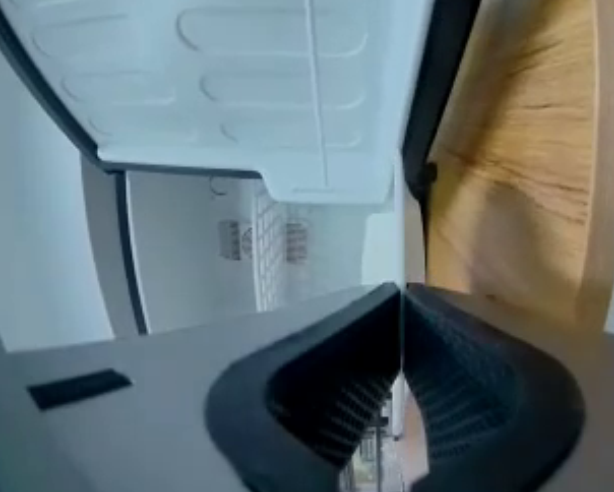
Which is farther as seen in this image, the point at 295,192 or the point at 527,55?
the point at 295,192

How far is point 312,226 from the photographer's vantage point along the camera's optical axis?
0.678 m

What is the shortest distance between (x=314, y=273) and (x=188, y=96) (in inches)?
19.67

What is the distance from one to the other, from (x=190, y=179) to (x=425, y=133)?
0.498 meters

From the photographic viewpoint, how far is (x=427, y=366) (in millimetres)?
99

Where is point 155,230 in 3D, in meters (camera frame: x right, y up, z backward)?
(-0.266, 0.016, -0.557)

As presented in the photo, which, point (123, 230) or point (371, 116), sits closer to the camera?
point (371, 116)

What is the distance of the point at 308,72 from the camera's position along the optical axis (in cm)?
23.0

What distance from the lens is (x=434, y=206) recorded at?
0.409 metres

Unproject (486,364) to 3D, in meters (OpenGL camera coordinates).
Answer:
(0.040, -0.031, -0.068)

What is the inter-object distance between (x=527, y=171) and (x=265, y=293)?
0.490 m

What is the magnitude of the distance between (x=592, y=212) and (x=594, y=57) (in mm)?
73

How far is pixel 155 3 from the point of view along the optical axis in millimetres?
183

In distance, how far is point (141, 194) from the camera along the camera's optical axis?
0.506 meters

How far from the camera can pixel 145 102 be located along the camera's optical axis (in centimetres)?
29.3

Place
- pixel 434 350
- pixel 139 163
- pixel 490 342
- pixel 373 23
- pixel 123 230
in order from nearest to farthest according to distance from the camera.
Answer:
pixel 490 342, pixel 434 350, pixel 373 23, pixel 139 163, pixel 123 230

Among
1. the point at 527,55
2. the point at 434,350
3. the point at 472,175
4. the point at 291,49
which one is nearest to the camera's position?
the point at 434,350

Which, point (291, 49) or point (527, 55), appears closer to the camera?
point (527, 55)

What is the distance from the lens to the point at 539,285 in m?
0.153

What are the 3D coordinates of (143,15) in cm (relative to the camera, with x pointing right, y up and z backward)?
(-14.1, 16.2, -19.5)

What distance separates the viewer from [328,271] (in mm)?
709

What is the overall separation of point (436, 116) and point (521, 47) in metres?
0.116

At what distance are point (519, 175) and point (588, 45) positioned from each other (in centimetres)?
9.9
